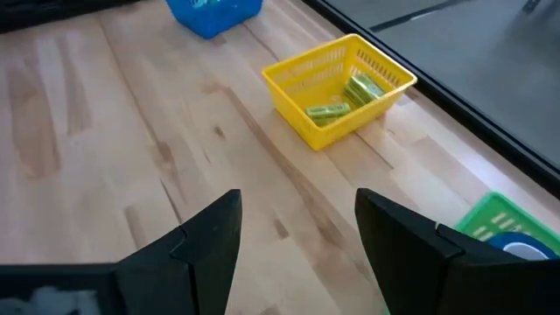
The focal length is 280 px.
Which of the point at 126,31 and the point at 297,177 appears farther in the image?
the point at 126,31

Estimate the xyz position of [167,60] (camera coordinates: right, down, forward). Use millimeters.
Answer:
(-167, -144, 428)

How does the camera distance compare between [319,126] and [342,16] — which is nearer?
[319,126]

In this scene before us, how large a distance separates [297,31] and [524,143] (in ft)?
1.18

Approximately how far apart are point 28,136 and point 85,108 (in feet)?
0.23

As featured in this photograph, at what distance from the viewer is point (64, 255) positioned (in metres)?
0.26

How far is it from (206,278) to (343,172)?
27.2cm

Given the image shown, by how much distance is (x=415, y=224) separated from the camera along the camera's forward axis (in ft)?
0.25

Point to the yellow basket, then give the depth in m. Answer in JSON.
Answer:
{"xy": [337, 83], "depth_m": 0.406}

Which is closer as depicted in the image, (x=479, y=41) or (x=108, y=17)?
(x=108, y=17)

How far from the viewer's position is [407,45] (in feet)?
6.65

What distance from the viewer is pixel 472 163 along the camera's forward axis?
1.107ft

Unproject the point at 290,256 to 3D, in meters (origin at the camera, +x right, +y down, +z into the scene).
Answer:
(0.011, 0.094, 0.267)

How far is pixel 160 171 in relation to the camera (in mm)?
316

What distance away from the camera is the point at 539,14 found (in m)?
2.35

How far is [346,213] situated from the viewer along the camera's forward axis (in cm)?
29.5

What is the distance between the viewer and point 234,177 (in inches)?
12.38

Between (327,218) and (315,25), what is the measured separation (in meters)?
0.35
